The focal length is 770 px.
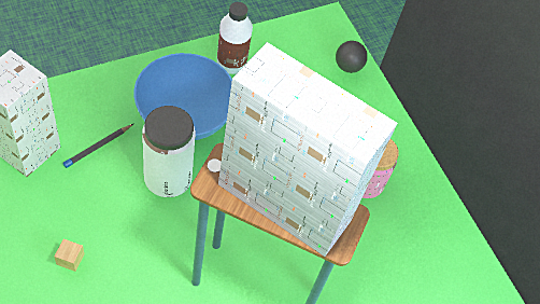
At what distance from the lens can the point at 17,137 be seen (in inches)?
43.48

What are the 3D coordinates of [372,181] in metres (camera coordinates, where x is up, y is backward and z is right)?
(-0.046, -1.199, 0.161)

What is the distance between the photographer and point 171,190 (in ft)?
3.879

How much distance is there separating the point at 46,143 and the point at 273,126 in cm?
55.2

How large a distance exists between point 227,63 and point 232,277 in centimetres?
38.7

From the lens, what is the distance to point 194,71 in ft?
4.292

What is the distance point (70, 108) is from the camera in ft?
4.175

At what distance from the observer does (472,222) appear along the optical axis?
1.253 meters

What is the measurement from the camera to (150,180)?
3.859ft

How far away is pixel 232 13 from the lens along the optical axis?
49.08 inches

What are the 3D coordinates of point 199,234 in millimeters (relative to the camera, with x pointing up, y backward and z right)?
(-106, -987, -91)

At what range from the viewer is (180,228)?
1181 millimetres

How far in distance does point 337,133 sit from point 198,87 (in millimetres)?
625

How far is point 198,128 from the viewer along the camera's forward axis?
127.7 centimetres

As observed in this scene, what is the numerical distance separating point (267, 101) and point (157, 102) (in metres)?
0.586

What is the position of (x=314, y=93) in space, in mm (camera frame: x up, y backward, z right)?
(57, -745, 43)

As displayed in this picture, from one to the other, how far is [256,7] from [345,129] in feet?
5.719
